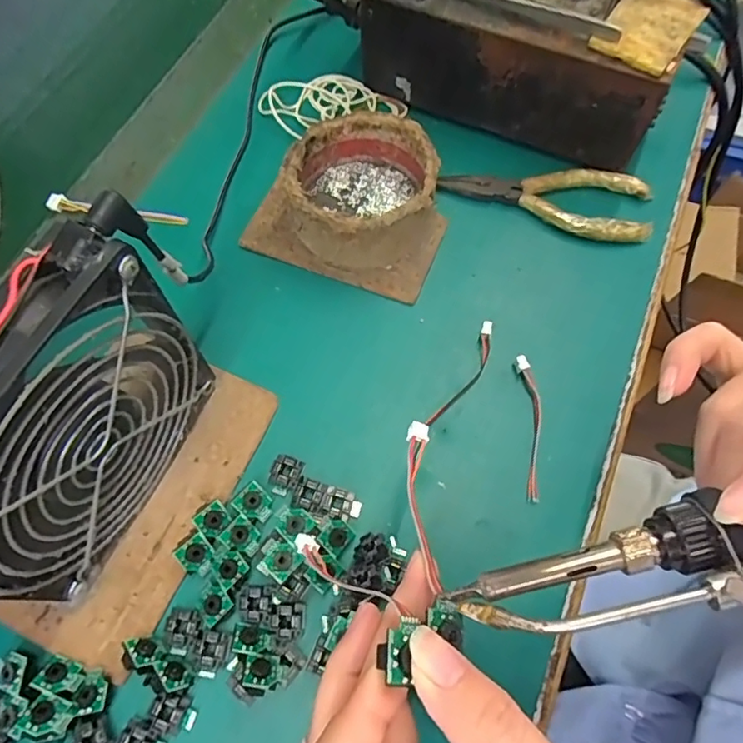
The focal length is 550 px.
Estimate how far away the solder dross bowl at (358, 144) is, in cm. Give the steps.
Edge pixels: (280, 171), (438, 171)
Actual size across the line of sight ≈ 9.0 cm
Size in pixels = 438 − 280 = 158 px
Distance = focal length × actual size ÷ size in pixels = 550 × 9.0 ÷ 158 = 31.3 cm
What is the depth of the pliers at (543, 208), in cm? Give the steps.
Edge pixels: (455, 176), (648, 199)
Actual size across the line of sight ≈ 11.8 cm
Size in pixels = √((648 − 455)² + (199 − 176)²) = 194 px
Distance = focal length × actual size ÷ size in pixels = 550 × 11.8 ÷ 194 = 33.5 cm
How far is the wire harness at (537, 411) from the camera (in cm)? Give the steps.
Edge pixels: (523, 354), (538, 501)
Actual size across the line of sight ≈ 7.4 cm
Size in pixels = √((538 − 523)² + (501 − 354)²) = 148 px
Distance = focal length × actual size ÷ size in pixels = 550 × 7.4 ÷ 148 = 27.5 cm
